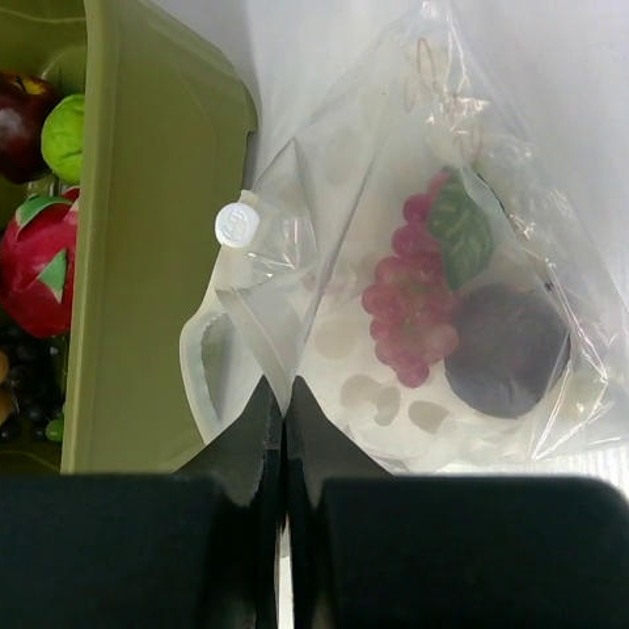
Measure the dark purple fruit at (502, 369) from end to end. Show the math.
True size ≈ 7.5 cm
Endpoints: (493, 416), (520, 289)
Size in the image = √((520 - 493)² + (416 - 289)²) = 130 px
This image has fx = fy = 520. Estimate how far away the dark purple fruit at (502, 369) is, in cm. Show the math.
Depth = focal length · true size / size in the image = 520 · 7.5 / 130 = 30.0 cm
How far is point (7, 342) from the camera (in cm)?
44.6
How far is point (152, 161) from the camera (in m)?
0.27
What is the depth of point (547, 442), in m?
0.29
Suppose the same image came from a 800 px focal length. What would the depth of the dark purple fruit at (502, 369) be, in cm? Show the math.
Depth = focal length · true size / size in the image = 800 · 7.5 / 130 = 46.2 cm
